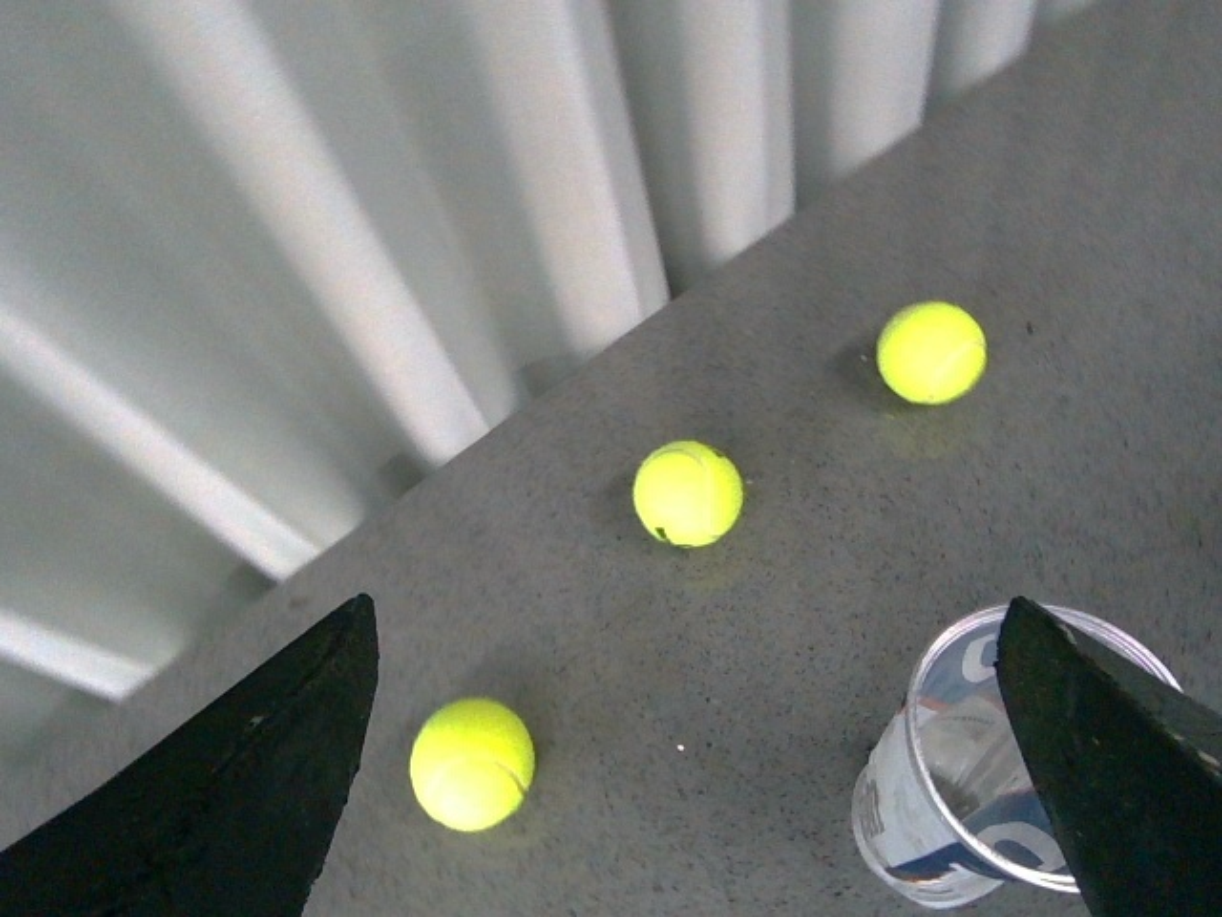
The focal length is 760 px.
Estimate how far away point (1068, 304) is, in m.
0.551
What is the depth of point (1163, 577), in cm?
42.4
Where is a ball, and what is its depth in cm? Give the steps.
Position in the image: (472, 753)
Opposite edges: (442, 824), (501, 706)
Span in pixels = sqrt((501 - 442)**2 + (824 - 706)**2) = 132 px
True span ~ 6.6 cm
Depth = focal length * true span / span in pixels = 760 * 6.6 / 132 = 38.0 cm
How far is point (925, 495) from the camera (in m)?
0.488
